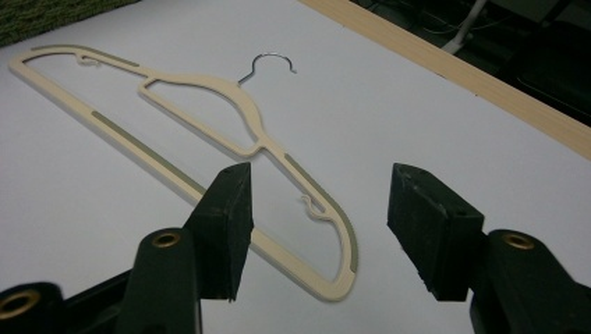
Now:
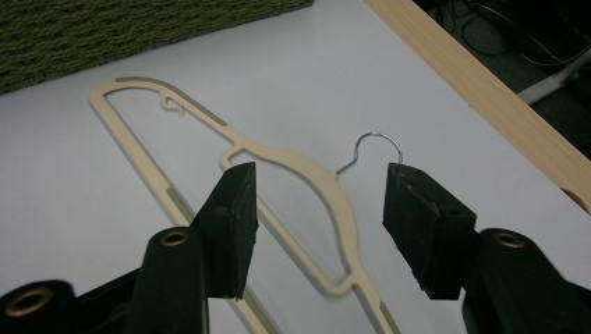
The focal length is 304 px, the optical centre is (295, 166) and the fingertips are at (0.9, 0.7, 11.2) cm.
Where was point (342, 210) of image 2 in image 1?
[246, 105]
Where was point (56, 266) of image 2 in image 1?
out of view
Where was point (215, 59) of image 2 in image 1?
[122, 25]
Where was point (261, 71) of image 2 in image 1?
[164, 28]
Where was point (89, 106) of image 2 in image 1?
[9, 71]
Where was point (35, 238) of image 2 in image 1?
out of view
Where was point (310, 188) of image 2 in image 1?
[219, 97]
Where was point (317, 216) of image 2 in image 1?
[225, 113]
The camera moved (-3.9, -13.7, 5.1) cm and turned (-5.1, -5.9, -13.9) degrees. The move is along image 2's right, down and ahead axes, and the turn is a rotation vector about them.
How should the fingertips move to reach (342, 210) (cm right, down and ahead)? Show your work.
Match in image 1: (246, 105)
Lens distortion: small
With the camera's turn undone = (246, 105) rotated by (5.1, 5.9, 13.9) degrees = (296, 71)
Disparity in y = 71 − 210 = -139 px
Pixels from centre = 71 − 166 = -95 px
Depth = (focal length × move down − pixels from centre × move ahead) / disparity = (304 × (-13.7) − (-95) × 5.1) / (-139) = (-4164.8 − (-484.5)) / (-139) = -3680.3 / (-139) = 26.5 cm
Right of the camera = (x − centre x) × depth / focal length = (342 − 295) × 26.5 / 304 = 4.1 cm
Down from the camera = (y − centre y) × depth / focal length = (210 − 166) × 26.5 / 304 = 3.8 cm
Offset = (right, down, depth) − fingertips = (4.1, 3.8, 26.5) − (0.9, 0.7, 11.2) = (3.2, 3.1, 15.3) cm
Between the fingers? no
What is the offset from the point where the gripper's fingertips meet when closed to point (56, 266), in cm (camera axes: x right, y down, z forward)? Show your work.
Match in image 1: out of view, so can't triangulate
Estimated depth ≈ 21.8 cm
Right of the camera ≈ -17.3 cm
Down from the camera ≈ 7.3 cm
Offset = (right, down, depth) − fingertips = (-17.3, 7.3, 21.8) − (0.9, 0.7, 11.2) = (-18.2, 6.6, 10.6) cm
Between the fingers? no
